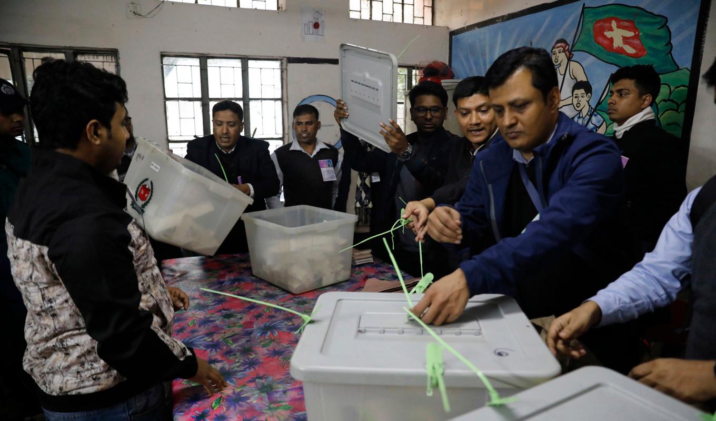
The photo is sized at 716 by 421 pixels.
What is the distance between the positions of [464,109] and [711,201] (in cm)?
141

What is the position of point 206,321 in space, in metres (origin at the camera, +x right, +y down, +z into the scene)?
(-0.53, 0.39, 1.47)

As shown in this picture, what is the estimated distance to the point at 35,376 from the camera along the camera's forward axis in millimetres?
1023

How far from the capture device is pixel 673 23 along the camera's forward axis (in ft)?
11.2

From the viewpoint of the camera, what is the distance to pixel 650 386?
29.3 inches

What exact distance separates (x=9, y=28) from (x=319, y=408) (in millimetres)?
5517

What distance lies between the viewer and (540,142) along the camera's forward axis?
123 centimetres

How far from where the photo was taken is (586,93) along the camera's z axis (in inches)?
165

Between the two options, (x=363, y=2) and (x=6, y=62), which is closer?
(x=6, y=62)

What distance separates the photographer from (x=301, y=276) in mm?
1693

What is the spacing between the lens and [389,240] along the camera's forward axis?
274 centimetres

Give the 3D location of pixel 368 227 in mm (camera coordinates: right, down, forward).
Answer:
(128, 197, 5043)

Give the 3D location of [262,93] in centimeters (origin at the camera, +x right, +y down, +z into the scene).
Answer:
(-126, -156, 563)

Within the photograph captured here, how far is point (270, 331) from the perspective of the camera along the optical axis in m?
1.40

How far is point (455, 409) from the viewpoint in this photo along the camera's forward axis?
2.14ft

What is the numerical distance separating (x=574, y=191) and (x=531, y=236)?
0.17 m

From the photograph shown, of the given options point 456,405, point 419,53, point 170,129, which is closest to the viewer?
point 456,405

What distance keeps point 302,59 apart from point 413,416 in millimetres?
5524

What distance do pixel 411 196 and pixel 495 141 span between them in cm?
126

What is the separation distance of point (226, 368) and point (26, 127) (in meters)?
4.94

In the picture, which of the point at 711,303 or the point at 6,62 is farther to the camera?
the point at 6,62

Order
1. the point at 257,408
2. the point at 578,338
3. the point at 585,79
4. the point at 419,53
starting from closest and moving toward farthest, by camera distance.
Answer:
the point at 257,408 → the point at 578,338 → the point at 585,79 → the point at 419,53
